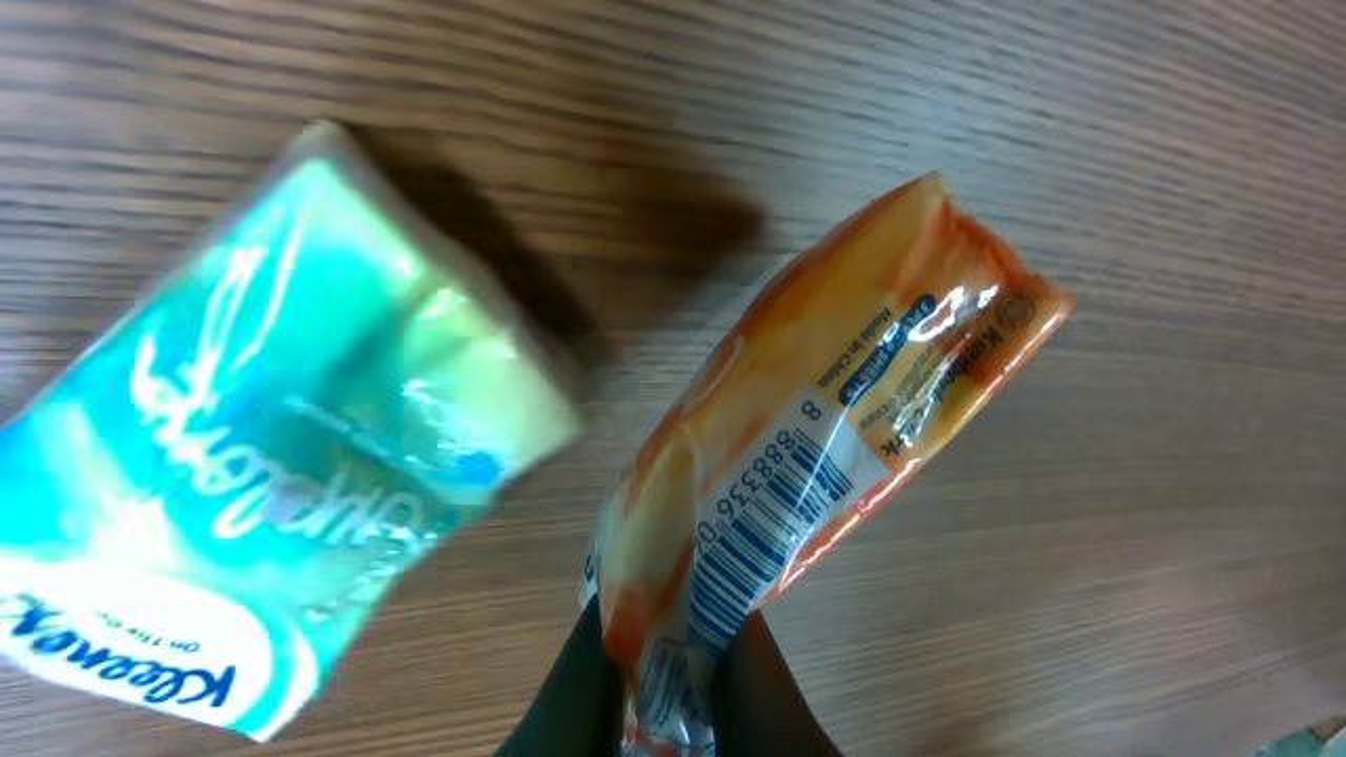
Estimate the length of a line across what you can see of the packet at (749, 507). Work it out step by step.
True span ≈ 6.2 cm
Edges: (621, 668), (978, 224)
Span in the image = √((978 − 621)² + (668 − 224)²) = 570 px
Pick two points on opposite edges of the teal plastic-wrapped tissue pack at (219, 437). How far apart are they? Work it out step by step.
True span ≈ 4.7 cm
Edges: (110, 329), (380, 597)
Span in the image = √((380 − 110)² + (597 − 329)²) = 380 px
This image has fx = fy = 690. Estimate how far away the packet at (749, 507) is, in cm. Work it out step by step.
Distance = focal length × true span ÷ span in the image = 690 × 6.2 ÷ 570 = 7.5 cm
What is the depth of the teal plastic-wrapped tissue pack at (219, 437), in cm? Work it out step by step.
Distance = focal length × true span ÷ span in the image = 690 × 4.7 ÷ 380 = 8.5 cm
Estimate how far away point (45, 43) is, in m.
0.077
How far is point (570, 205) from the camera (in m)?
0.110
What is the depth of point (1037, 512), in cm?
22.0
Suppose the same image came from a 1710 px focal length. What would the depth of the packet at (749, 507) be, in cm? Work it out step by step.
Distance = focal length × true span ÷ span in the image = 1710 × 6.2 ÷ 570 = 18.6 cm
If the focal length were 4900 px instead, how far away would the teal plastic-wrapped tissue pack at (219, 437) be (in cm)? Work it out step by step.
Distance = focal length × true span ÷ span in the image = 4900 × 4.7 ÷ 380 = 60.6 cm
